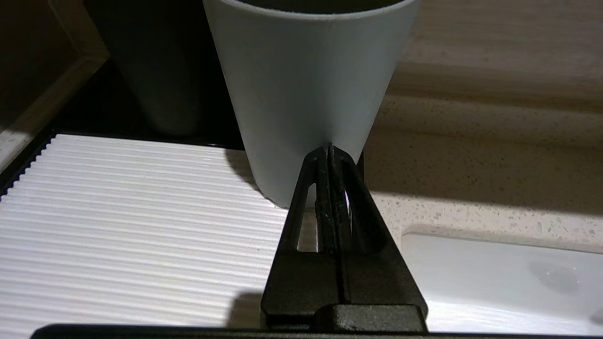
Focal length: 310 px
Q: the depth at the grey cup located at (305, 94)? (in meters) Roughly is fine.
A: 0.11
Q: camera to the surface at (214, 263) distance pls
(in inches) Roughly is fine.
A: 6
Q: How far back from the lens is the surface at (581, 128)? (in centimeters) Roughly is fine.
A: 28
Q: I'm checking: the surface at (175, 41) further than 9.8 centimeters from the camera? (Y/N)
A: Y
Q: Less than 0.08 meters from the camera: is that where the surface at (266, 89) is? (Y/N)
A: N
